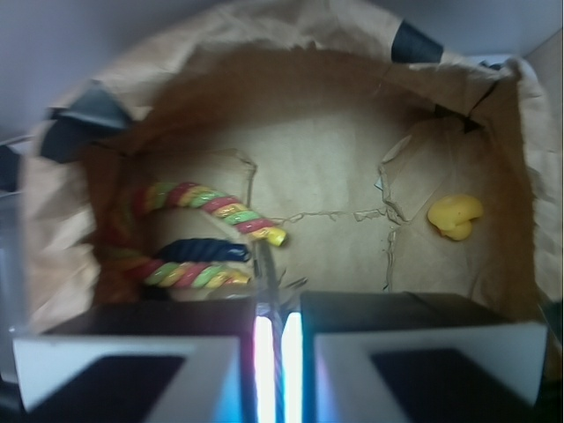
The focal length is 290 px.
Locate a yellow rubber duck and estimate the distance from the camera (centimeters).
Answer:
(456,216), 18.2 centimeters

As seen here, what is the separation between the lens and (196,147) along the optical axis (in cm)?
21.9

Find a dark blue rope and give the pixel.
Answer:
(204, 249)

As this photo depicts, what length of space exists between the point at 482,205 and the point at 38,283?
0.264m

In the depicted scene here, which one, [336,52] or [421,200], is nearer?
[336,52]

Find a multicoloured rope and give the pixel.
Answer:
(216, 203)

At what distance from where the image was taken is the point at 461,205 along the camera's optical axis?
0.182 m

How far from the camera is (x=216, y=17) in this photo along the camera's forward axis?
0.409ft

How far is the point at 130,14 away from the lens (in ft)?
0.461

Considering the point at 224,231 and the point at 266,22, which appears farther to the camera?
the point at 224,231

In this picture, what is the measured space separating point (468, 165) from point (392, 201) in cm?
5.7

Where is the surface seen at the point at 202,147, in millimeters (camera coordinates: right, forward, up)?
(-50, 219, 51)

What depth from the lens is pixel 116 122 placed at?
4.96 inches

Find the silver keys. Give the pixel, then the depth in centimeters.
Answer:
(269, 265), 21.5 centimeters

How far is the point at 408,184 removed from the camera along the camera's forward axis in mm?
211

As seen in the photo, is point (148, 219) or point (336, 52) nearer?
point (336, 52)

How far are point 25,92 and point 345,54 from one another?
225 mm

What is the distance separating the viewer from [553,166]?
0.329 feet

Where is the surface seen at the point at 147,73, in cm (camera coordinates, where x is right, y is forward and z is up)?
(-5.2, 12.3, 6.2)

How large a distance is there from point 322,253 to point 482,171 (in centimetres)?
12.5

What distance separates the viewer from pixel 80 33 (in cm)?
14.9
